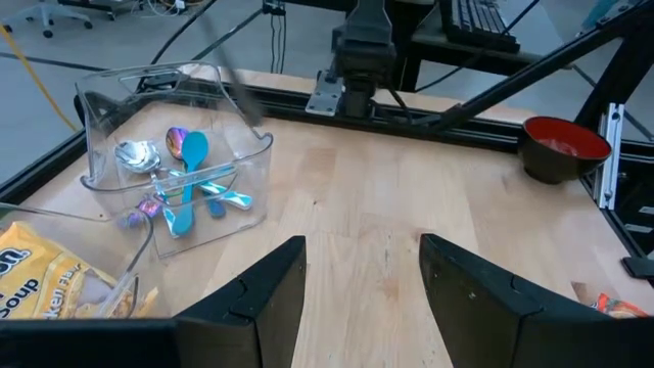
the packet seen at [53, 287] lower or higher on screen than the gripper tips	lower
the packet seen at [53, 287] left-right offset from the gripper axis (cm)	left: 21.0
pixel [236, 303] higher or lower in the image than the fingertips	lower
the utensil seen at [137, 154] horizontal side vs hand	left
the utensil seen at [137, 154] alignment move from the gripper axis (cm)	left: 26.0, down: 5.0
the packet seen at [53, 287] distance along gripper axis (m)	0.100
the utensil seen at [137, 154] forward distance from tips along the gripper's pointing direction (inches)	12.5
